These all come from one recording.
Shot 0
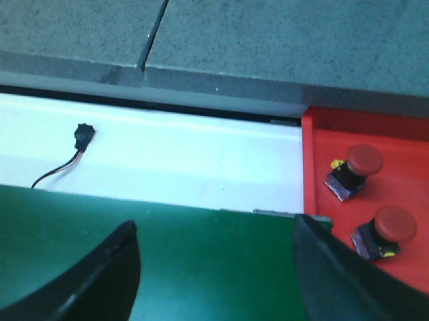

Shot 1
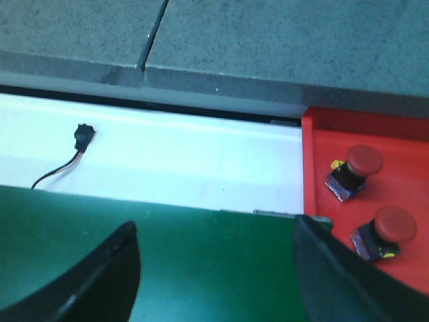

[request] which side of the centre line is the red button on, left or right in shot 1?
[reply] right
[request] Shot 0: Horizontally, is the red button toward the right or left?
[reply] right
